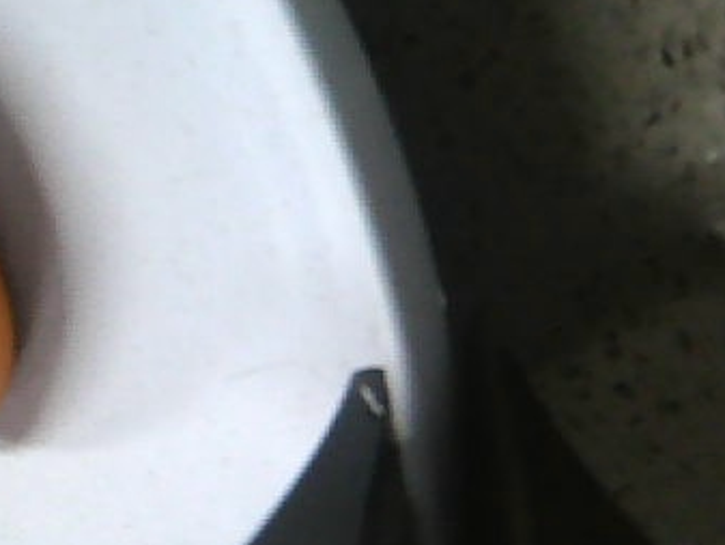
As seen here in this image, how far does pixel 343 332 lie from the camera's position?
0.133 meters

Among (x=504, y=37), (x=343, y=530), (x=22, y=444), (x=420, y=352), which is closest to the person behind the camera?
(x=343, y=530)

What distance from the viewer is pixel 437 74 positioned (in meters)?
0.132

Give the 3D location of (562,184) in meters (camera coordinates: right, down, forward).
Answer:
(0.024, -0.010, 0.125)

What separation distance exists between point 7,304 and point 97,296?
18mm

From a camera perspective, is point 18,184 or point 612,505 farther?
point 18,184

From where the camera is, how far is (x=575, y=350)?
0.129m

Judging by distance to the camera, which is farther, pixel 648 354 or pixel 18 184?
pixel 18 184

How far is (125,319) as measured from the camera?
0.159m

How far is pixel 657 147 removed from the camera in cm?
11.8

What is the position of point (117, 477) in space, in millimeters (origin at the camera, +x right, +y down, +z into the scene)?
(-37, 31, 169)

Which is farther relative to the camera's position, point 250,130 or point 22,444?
point 22,444

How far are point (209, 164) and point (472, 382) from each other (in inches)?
2.01

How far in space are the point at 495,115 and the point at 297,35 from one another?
2.6 centimetres

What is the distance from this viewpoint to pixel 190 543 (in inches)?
6.38

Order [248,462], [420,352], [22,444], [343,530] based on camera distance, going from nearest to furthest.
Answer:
[343,530] < [420,352] < [248,462] < [22,444]

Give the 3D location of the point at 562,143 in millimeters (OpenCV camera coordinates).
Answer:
(24, -15, 124)

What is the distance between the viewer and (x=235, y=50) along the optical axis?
13.1cm

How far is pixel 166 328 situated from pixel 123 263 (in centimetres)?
1.2

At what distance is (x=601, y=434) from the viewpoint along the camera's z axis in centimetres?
13.0

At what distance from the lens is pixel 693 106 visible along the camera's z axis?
11.5cm

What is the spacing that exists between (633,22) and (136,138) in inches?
2.74

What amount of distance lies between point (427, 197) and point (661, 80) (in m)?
0.035
